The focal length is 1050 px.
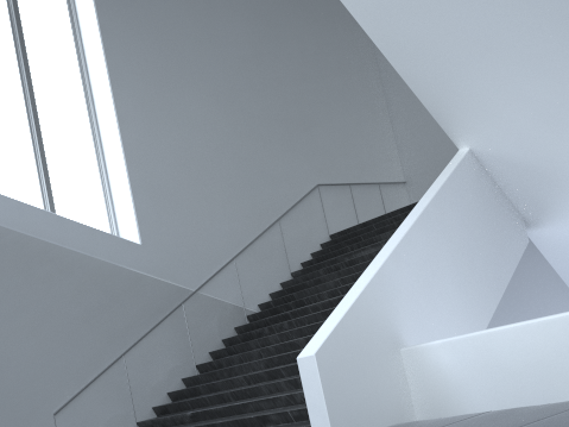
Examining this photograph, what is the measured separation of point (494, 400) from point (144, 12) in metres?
11.5

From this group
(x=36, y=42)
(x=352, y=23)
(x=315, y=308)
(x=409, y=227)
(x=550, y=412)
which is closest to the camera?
(x=550, y=412)

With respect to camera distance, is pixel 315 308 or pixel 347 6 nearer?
pixel 347 6

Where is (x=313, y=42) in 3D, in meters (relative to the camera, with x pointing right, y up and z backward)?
(0.64, 3.85, -23.60)

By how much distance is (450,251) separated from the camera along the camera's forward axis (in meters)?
14.1

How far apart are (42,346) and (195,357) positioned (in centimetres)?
311

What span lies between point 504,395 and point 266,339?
693cm

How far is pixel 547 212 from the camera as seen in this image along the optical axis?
16405mm

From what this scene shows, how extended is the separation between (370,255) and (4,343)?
615 centimetres

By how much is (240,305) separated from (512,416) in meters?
13.0

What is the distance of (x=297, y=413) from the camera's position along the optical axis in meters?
12.8

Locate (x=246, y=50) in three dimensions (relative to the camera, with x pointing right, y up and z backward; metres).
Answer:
(-0.78, 3.36, -21.76)

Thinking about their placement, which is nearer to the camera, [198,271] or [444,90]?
[444,90]

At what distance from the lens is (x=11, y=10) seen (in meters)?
18.2

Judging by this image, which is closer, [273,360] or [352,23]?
[273,360]

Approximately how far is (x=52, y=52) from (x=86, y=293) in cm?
442

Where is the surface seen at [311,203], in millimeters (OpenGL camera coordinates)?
(579, 202, -22100)

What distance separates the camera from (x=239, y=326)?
19330 mm

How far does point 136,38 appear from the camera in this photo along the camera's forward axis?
19460 millimetres

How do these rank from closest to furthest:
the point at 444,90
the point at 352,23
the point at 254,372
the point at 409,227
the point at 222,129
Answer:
the point at 409,227
the point at 444,90
the point at 254,372
the point at 222,129
the point at 352,23

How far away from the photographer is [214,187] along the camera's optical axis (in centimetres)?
2003

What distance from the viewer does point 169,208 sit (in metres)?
19.0

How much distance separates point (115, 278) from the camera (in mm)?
17741
